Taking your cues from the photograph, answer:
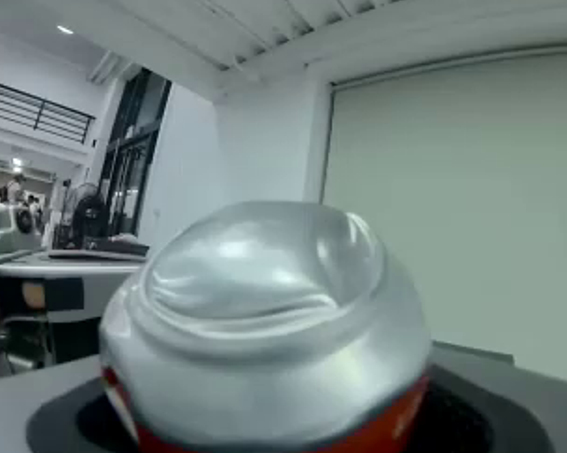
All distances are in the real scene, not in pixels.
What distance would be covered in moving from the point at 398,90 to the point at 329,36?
633 millimetres

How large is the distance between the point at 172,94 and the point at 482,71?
3388 millimetres

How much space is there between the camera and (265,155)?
2.129 m

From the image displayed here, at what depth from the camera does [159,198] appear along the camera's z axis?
3.083 metres

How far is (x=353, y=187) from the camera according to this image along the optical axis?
184.4 centimetres

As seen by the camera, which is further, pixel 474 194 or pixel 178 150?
pixel 178 150

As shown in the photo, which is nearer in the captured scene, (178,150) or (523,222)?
(523,222)

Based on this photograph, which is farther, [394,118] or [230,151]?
[230,151]

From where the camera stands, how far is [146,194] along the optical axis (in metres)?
3.329

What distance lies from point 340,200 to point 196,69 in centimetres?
180.9

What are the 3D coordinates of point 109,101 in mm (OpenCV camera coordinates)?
(-4114, -2916, 5646)

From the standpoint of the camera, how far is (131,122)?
16.536ft

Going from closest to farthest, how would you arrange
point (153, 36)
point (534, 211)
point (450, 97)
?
point (534, 211) → point (450, 97) → point (153, 36)

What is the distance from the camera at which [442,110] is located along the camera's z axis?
1.510 metres

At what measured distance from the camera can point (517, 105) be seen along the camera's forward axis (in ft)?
4.031

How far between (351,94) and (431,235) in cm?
116.8

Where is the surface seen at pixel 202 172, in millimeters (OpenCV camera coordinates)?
(-781, -518, 2620)

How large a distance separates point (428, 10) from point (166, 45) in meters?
2.036

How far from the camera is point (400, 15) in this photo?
1436 millimetres

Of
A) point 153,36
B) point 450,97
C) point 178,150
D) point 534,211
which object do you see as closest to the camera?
point 534,211

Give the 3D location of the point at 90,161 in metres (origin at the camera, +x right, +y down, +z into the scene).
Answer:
(-4.522, -1.492, 5.728)

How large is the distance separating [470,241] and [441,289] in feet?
1.012

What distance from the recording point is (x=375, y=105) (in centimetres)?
180.0
